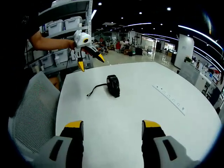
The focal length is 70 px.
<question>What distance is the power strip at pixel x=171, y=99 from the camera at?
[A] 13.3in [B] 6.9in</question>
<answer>[A] 13.3in</answer>
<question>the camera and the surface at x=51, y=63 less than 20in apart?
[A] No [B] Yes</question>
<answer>[A] No</answer>
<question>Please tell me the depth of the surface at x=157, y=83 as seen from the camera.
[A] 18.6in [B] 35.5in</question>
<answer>[A] 18.6in</answer>
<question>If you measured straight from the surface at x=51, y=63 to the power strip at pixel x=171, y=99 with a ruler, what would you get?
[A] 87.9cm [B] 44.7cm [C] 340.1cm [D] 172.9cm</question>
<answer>[D] 172.9cm</answer>
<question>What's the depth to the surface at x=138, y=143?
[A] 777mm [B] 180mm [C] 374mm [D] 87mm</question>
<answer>[B] 180mm</answer>
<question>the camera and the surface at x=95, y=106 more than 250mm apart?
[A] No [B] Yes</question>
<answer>[B] Yes</answer>
